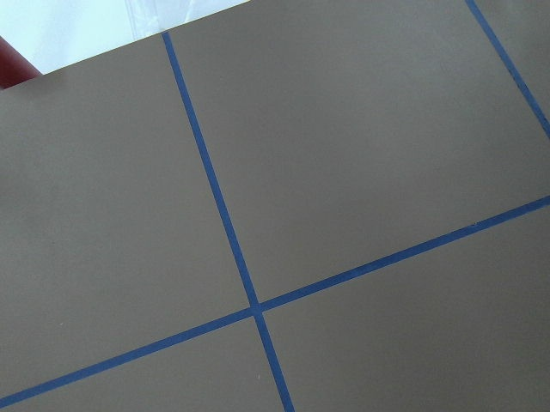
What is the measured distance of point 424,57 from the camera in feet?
1.674

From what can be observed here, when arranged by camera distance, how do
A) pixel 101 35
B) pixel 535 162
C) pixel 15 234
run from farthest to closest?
pixel 101 35
pixel 15 234
pixel 535 162

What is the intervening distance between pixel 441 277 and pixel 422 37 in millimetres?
309

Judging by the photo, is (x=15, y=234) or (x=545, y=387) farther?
(x=15, y=234)

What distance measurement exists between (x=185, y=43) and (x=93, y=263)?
0.312 metres

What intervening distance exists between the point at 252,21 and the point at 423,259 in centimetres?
38.1

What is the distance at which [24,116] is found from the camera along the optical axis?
53.5cm

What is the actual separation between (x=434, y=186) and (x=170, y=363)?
36.1 centimetres

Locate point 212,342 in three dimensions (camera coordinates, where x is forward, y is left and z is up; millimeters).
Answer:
(444, 70, -149)

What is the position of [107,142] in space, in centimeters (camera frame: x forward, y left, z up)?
(51.6, 21.6, 8.6)

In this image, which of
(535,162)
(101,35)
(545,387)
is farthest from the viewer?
(101,35)

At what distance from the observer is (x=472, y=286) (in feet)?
1.425

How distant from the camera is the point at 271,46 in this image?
532mm

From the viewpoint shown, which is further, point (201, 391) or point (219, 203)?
point (219, 203)

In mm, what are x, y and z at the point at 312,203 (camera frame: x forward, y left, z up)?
(474, -44, 5)

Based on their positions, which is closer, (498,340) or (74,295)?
(498,340)

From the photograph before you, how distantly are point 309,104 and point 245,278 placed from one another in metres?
0.232

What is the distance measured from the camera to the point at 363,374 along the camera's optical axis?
422mm

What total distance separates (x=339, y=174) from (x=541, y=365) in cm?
29.2

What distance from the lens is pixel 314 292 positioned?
44.9 cm

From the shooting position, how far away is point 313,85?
0.513 meters

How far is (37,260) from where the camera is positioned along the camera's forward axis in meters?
0.484

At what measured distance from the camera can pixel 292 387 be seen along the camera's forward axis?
1.395 ft
